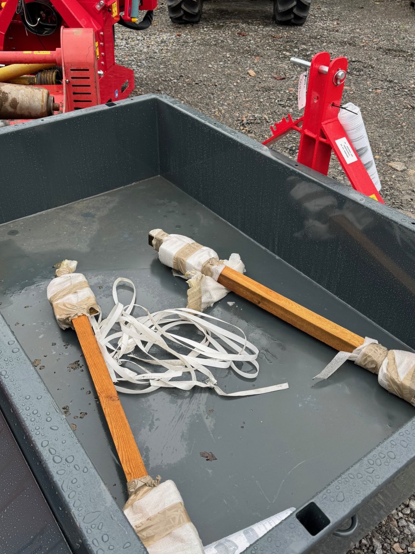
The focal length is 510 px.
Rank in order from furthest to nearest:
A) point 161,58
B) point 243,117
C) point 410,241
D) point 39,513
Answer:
point 161,58 → point 243,117 → point 410,241 → point 39,513

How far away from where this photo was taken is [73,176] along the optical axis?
97.2 inches

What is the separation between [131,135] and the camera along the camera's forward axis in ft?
8.24

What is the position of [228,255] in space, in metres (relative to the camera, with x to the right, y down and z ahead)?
(0.09, -0.09, 2.25)

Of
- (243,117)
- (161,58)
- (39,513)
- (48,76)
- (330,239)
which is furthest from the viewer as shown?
(161,58)

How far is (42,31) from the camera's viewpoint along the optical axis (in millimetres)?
3391

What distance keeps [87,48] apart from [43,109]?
1.34 ft

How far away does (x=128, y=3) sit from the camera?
3766mm

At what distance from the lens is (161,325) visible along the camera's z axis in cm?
191

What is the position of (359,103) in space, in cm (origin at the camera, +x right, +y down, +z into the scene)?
(144, -165, 494)

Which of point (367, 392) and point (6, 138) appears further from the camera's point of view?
point (6, 138)

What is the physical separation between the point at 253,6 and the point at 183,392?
7.99 m

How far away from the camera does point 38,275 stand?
7.08 ft

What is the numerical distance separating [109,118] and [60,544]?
1836mm

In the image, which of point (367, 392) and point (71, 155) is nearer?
point (367, 392)

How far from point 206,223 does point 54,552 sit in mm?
1566

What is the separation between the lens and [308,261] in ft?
6.71

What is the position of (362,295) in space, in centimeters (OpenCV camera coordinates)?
(56, 7, 186)

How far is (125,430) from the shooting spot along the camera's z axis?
1.42 meters

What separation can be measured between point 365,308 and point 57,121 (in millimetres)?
1533

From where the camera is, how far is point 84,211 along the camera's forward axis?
251 centimetres

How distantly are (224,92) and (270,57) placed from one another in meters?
1.29

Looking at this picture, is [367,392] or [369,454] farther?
[367,392]
